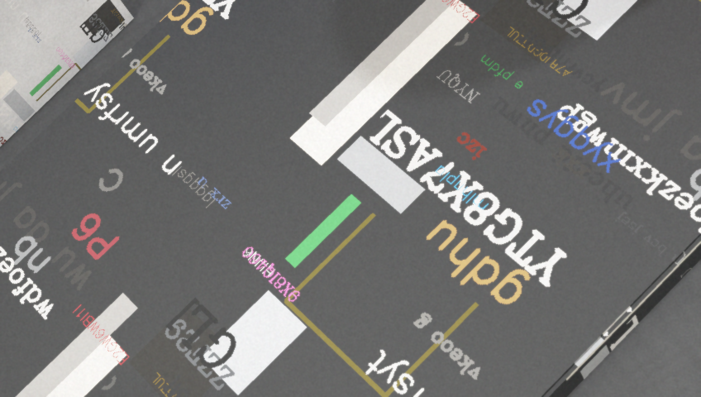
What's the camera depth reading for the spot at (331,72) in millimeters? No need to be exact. 430mm
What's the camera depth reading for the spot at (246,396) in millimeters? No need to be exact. 392mm
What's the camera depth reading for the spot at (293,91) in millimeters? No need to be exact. 431mm
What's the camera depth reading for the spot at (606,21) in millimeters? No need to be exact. 411mm
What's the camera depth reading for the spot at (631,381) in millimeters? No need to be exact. 374mm
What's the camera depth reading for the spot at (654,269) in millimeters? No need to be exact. 375mm
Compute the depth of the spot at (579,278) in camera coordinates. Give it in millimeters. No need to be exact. 380mm
